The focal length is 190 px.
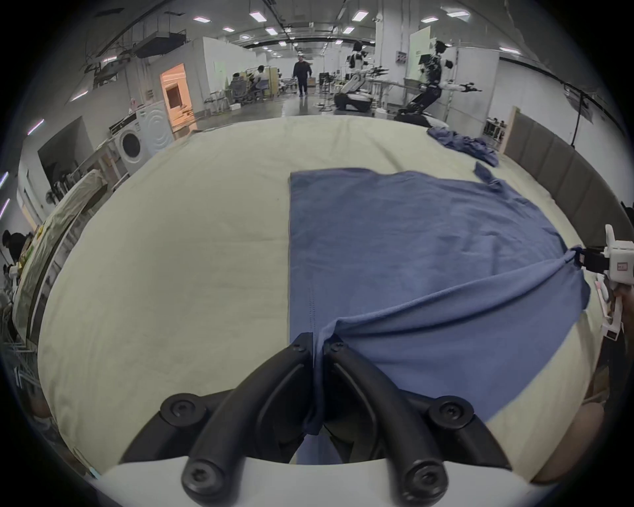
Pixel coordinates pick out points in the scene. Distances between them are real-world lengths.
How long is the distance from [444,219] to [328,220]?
0.160m

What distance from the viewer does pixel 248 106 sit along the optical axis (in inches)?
168.37

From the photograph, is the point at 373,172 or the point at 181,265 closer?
the point at 181,265

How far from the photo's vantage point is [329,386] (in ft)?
0.306

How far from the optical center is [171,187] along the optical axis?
0.301 meters

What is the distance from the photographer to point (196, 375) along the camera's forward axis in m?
0.107

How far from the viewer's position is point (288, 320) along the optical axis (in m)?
0.140

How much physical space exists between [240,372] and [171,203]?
0.307 meters

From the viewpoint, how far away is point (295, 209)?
0.228 m

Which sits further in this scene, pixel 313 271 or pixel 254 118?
pixel 254 118

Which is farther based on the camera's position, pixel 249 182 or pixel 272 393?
pixel 249 182

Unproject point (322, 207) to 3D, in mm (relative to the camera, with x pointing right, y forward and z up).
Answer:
(7, 228, 59)

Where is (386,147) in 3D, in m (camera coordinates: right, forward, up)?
(0.171, 0.395, 0.264)

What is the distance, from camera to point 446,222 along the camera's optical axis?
0.685 feet

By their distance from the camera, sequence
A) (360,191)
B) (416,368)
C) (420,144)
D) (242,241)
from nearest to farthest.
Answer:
(416,368) < (242,241) < (360,191) < (420,144)

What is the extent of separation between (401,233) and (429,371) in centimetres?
15.0

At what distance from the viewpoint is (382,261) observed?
0.187 metres

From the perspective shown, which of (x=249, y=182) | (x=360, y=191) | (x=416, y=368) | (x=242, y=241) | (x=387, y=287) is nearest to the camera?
(x=416, y=368)

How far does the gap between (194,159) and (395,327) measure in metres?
0.573

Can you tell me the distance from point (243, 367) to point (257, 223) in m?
0.156

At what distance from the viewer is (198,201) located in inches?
9.99

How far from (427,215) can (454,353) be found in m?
0.171

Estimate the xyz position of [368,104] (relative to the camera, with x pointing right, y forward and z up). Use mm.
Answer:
(1018, 2850, 2990)
